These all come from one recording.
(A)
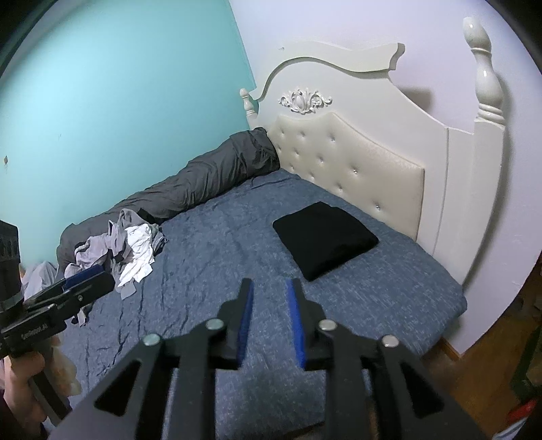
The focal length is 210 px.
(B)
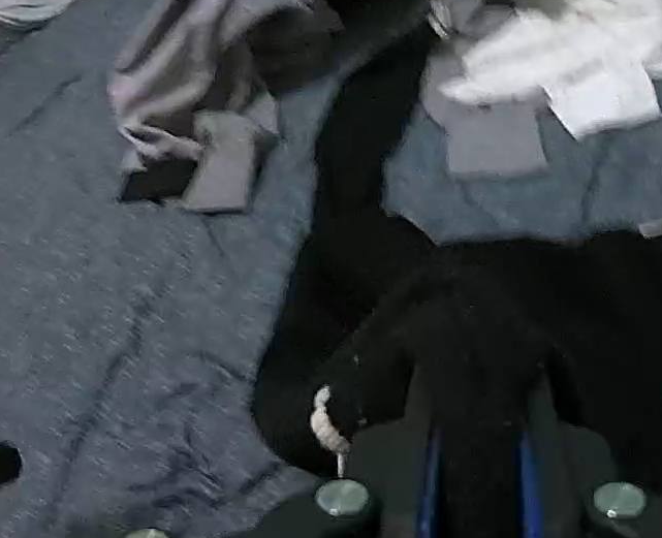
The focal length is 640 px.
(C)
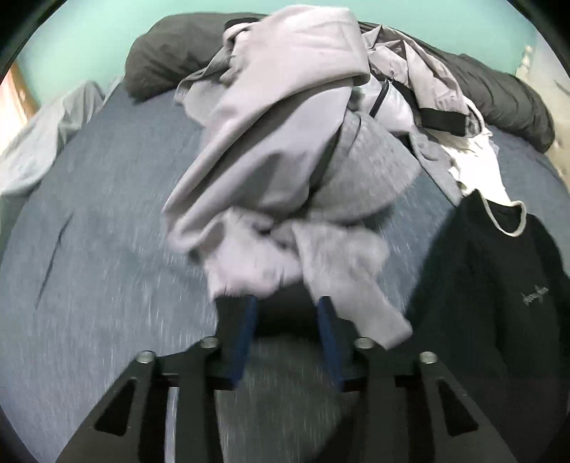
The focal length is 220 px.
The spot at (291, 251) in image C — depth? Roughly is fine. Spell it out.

Fifteen centimetres.

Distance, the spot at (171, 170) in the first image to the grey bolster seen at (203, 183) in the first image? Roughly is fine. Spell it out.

Thirty-eight centimetres.

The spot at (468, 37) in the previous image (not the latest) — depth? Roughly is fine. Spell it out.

Sixty-four centimetres.

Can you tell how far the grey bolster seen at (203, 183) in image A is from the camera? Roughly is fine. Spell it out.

One hundred sixteen centimetres.

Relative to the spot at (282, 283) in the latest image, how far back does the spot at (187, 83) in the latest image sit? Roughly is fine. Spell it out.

Twenty-one centimetres.

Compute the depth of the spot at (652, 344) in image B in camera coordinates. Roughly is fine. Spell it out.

Thirty-three centimetres.

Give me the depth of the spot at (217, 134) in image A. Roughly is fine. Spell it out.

One hundred thirty-three centimetres.

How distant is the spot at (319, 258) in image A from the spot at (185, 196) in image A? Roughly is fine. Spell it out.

Ninety-three centimetres.

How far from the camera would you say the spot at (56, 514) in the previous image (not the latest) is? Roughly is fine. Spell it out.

Forty-three centimetres.

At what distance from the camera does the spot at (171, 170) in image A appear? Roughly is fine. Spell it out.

One hundred thirty-two centimetres.

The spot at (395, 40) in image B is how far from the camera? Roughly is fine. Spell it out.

Sixty-seven centimetres.

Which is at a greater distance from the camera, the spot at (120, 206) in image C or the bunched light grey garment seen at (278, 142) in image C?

The spot at (120, 206) in image C.

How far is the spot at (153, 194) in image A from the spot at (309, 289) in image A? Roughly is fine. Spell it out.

One hundred twelve centimetres.

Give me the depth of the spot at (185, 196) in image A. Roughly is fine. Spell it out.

One hundred fifteen centimetres.

